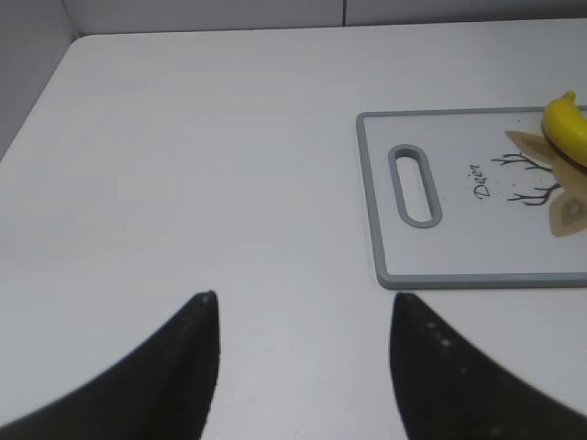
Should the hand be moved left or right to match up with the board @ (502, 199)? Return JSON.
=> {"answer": "right"}
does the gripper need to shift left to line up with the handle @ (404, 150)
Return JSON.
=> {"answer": false}
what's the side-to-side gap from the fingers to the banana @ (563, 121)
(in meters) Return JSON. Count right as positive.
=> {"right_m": 0.263}
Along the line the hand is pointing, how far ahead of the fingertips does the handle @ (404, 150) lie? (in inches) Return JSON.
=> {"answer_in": 14.4}
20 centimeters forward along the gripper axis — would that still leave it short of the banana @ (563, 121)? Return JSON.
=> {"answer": true}
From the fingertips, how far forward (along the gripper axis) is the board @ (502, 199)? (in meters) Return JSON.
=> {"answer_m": 0.303}
